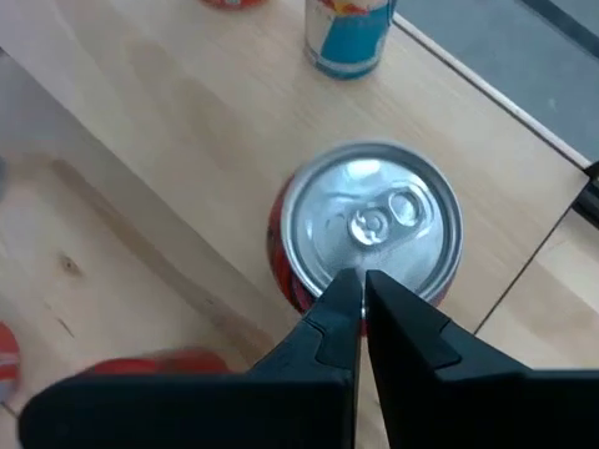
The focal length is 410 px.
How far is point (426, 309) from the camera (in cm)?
7.9
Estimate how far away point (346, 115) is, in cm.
26.4
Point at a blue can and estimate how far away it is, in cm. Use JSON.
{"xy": [347, 23], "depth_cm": 21.7}
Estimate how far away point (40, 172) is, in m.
0.291
